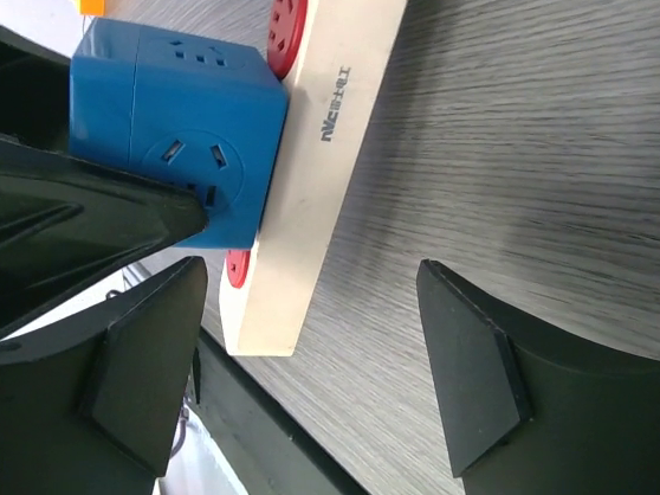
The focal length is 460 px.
Would choosing the cube seen at column 174, row 149 be an error if the request was for whichever of the cube seen at column 174, row 149 and the cream socket strip seen at column 334, row 108 is further left in the image?
a. yes b. no
=> b
After rotating the image 180 degrees, does the cube seen at column 174, row 149 appear to the left of the cream socket strip seen at column 334, row 108?
a. yes b. no
=> b
